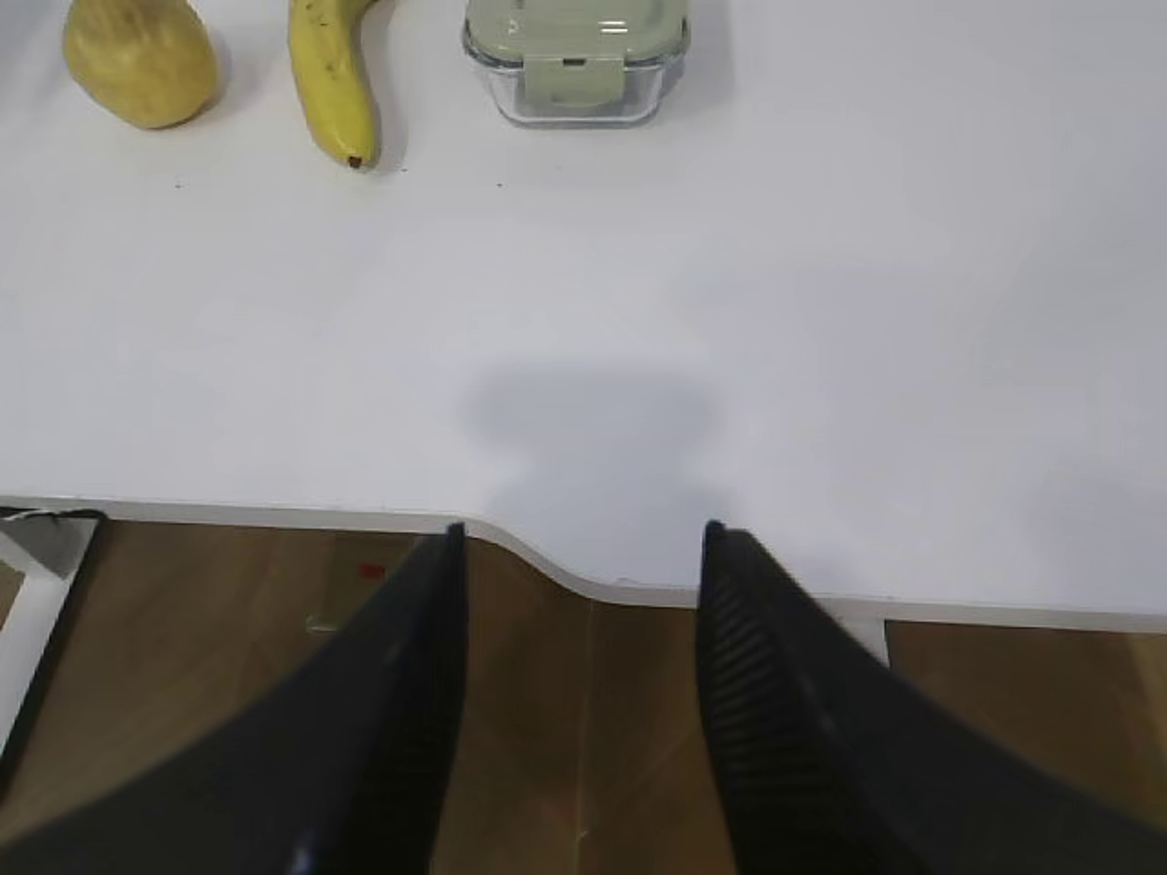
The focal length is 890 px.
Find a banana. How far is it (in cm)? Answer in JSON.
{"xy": [334, 82], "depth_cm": 43.2}
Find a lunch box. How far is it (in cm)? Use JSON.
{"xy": [573, 57], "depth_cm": 40.5}
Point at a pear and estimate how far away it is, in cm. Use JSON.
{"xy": [137, 61], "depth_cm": 42.7}
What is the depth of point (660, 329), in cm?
38.5
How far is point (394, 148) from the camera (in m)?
0.453
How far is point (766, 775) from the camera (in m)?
0.089
